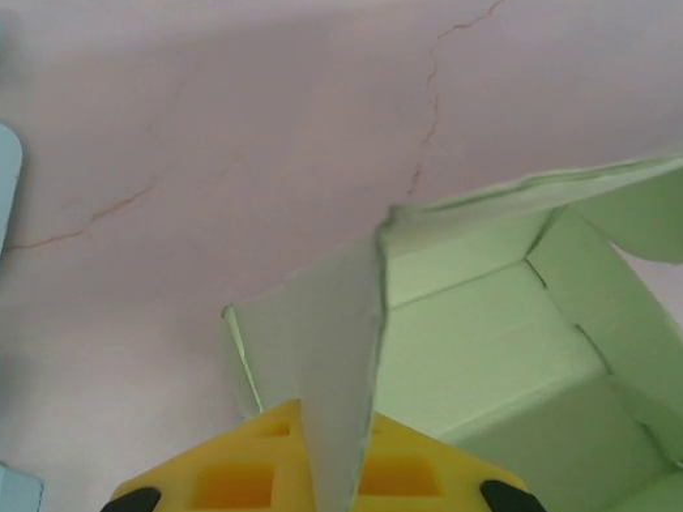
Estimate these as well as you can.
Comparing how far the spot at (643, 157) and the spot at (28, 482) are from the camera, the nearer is the spot at (28, 482).
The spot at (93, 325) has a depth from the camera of 7.5 inches.
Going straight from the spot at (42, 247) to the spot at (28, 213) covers 0.6 inches.
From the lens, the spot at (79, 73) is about 8.5 inches away.
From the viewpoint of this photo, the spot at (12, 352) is 7.1 inches away.
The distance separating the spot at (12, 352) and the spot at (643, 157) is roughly 12.4 inches.
